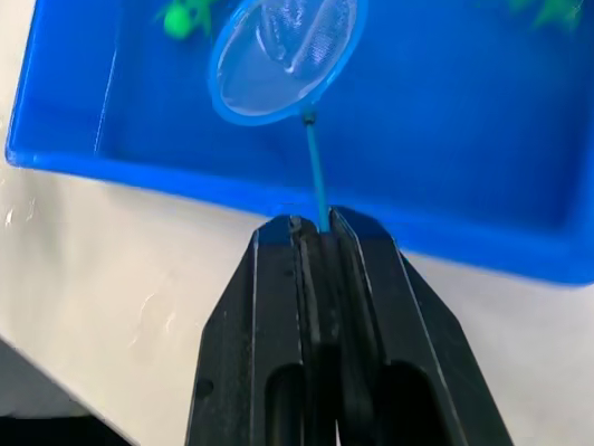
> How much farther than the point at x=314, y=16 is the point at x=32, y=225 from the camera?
21.5 cm
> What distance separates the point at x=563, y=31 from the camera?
15.3 cm
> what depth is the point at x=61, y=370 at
35.1 cm
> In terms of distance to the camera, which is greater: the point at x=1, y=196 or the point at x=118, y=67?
the point at x=1, y=196
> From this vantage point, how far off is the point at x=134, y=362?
30.3 cm
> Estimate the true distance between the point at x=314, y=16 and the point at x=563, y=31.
9.1 cm
